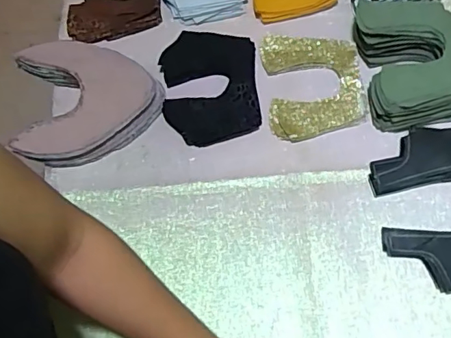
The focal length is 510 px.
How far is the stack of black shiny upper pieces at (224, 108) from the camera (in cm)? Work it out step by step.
Opposite edges: (205, 32), (205, 147)
Physical size ≈ 15.5 cm
Size in the image = 147 − 32 = 115 px
Distance from the camera = focal length × physical size / size in the image = 510 × 15.5 / 115 = 68.7 cm
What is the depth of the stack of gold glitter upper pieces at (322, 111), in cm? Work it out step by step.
Opposite edges: (269, 106), (367, 106)
Physical size ≈ 13.3 cm
Size in the image = 367 − 269 = 98 px
Distance from the camera = focal length × physical size / size in the image = 510 × 13.3 / 98 = 69.2 cm
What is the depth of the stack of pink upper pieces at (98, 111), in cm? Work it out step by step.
Opposite edges: (10, 147), (163, 89)
Physical size ≈ 21.3 cm
Size in the image = √((163 − 10)² + (147 − 89)²) = 164 px
Distance from the camera = focal length × physical size / size in the image = 510 × 21.3 / 164 = 66.2 cm
